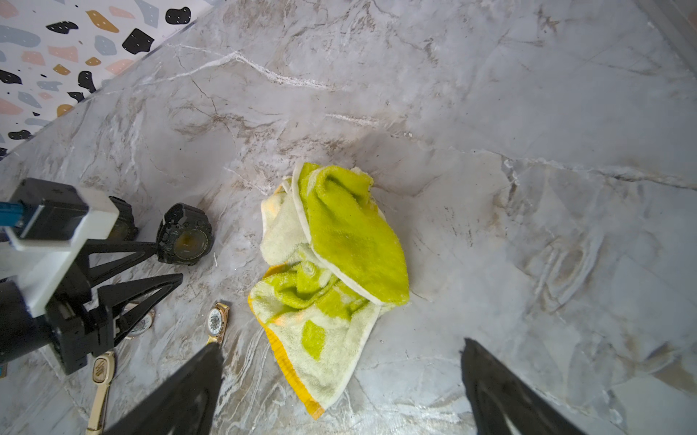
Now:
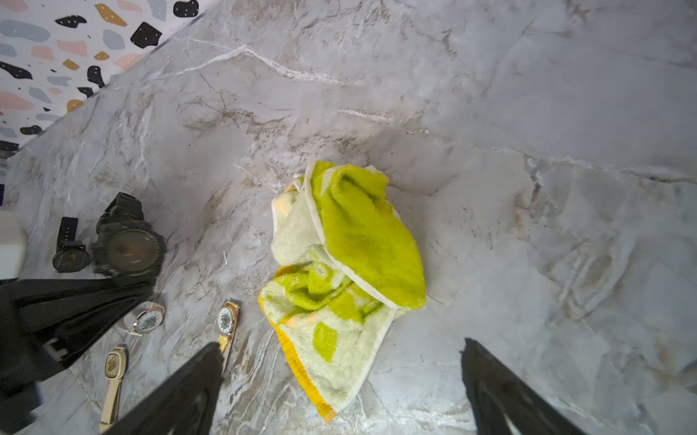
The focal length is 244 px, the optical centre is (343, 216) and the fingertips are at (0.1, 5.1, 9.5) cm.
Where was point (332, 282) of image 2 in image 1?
[320, 280]
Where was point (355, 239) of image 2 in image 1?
[340, 238]
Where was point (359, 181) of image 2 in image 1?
[343, 181]
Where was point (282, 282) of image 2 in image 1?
[271, 282]
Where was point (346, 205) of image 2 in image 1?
[331, 205]
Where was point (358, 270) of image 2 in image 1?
[344, 267]
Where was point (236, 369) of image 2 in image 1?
[225, 370]
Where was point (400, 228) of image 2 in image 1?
[384, 227]
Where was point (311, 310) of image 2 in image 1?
[299, 309]
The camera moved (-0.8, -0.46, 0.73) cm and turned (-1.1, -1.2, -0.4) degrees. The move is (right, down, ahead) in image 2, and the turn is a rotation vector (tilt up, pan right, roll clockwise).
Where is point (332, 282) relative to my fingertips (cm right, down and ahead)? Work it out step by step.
Match in image 1: (320, 280)
Lens distortion: small
With the camera's turn undone = (320, 280) rotated by (1.1, 1.2, 0.4) degrees = (325, 275)
Shift in x = 325 − 332 = -7 px, too small to triangulate
Depth by eye ≈ 23.0 cm
Right of the camera ≈ -1.0 cm
Down from the camera ≈ 5.9 cm
Offset = (right, down, depth) − fingertips = (-1.0, 5.9, 23.0) − (0.1, 5.1, 9.5) = (-1.1, 0.8, 13.5) cm
Between the fingers? no
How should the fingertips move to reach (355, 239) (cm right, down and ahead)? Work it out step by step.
Match in image 1: (340, 238)
Lens distortion: small
With the camera's turn undone = (340, 238) rotated by (1.1, 1.2, 0.4) degrees = (345, 233)
Shift in x = 345 − 355 = -10 px
Pixels from centre = 345 − 343 = 2 px
Depth = (focal length × move right − pixels from centre × move ahead) / shift = (244 × (-0.8) − 2 × 0.73) / (-10) = (-195.2 − 1.46) / (-10) = -196.66 / (-10) = 19.7 cm
Right of the camera = (x − centre x) × depth / focal length = (355 − 343) × 19.7 / 244 = 1.0 cm
Down from the camera = (y − centre y) × depth / focal length = (239 − 216) × 19.7 / 244 = 1.9 cm
Offset = (right, down, depth) − fingertips = (1.0, 1.9, 19.7) − (0.1, 5.1, 9.5) = (0.9, -3.2, 10.2) cm
Between the fingers? no
